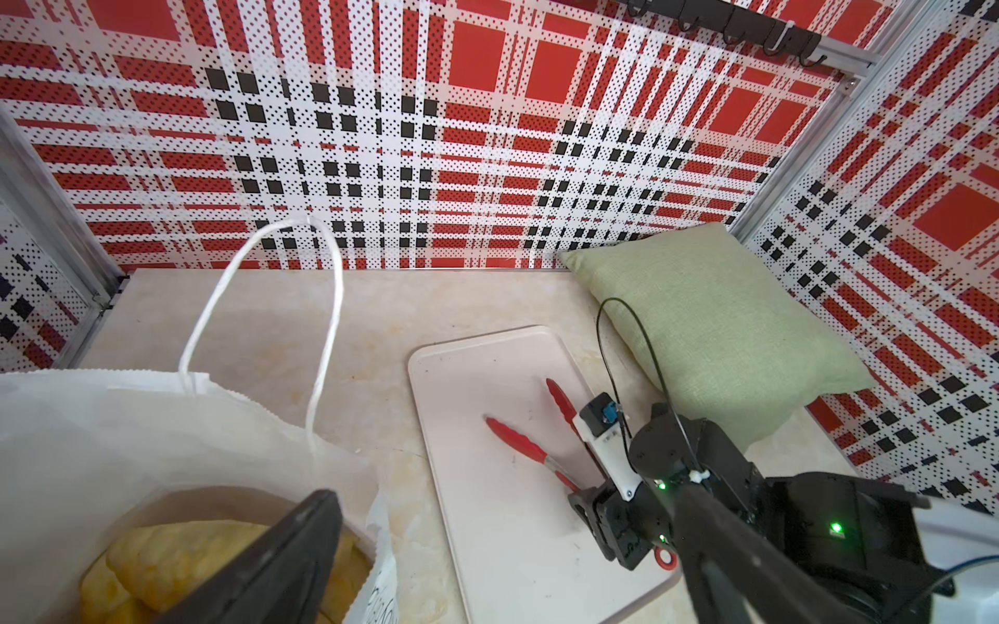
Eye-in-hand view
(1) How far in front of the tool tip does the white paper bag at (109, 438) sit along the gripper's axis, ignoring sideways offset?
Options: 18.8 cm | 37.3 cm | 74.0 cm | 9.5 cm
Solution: 9.5 cm
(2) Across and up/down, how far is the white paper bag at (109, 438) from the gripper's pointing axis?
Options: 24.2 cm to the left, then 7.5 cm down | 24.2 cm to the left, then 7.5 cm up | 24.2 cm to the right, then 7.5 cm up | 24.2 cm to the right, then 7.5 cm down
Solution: 24.2 cm to the left, then 7.5 cm down
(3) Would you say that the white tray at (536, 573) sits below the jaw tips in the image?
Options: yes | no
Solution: yes
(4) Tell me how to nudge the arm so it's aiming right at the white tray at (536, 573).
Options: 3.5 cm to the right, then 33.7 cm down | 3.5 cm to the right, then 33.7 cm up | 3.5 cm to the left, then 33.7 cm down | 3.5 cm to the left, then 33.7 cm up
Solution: 3.5 cm to the right, then 33.7 cm down
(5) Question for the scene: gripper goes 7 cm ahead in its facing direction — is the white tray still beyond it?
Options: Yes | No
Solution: Yes
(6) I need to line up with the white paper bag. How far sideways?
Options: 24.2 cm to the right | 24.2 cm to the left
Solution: 24.2 cm to the left
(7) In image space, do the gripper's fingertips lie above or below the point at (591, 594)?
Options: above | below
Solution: above
